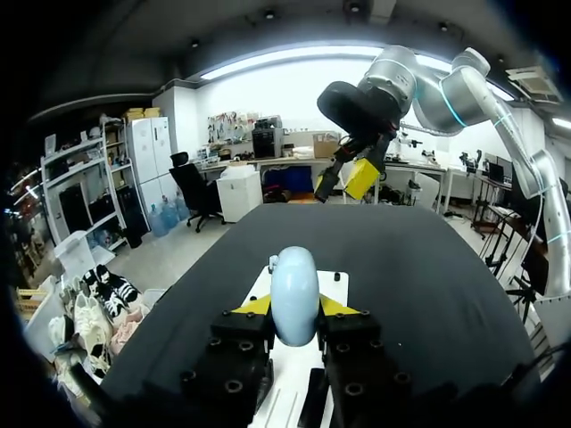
estimated depth of the surface at (277, 193) (feet): 9.1
estimated depth of the surface at (222, 87) (feet): 8.9
estimated depth of the surface at (167, 278) (feet): 4.7
estimated depth of the surface at (219, 84) (feet): 8.8
estimated depth of the surface at (280, 88) (feet): 8.3
estimated depth of the surface at (228, 114) (feet): 9.5
nearer to lens (the surface at (220, 259) / the case near (294, 293)): case near (294, 293)
